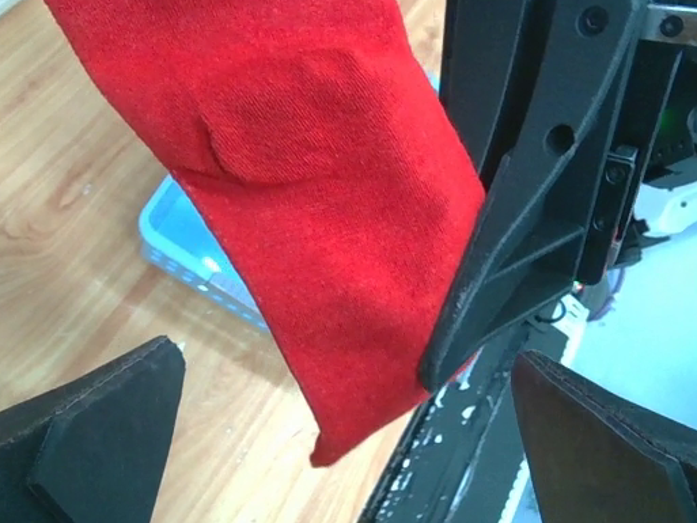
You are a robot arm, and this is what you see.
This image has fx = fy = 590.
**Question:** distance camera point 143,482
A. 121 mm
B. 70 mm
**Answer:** A

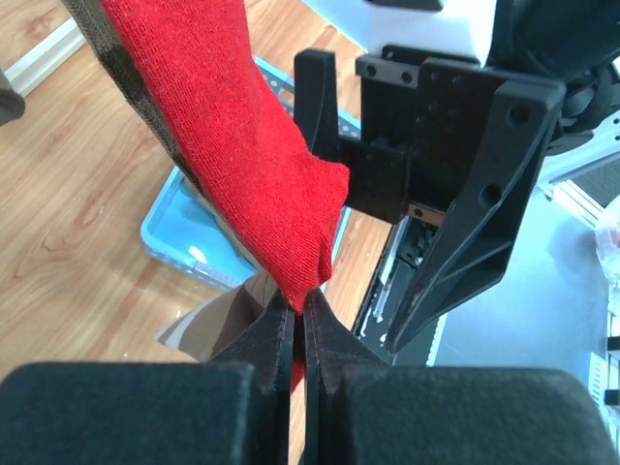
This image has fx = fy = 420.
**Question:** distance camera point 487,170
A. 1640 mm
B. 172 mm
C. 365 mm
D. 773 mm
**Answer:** B

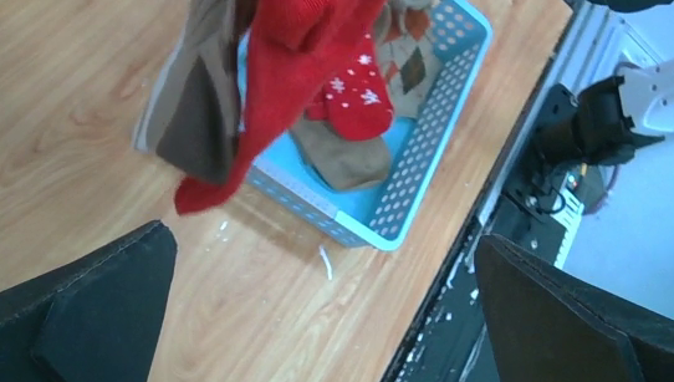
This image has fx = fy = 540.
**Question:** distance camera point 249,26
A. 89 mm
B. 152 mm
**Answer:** B

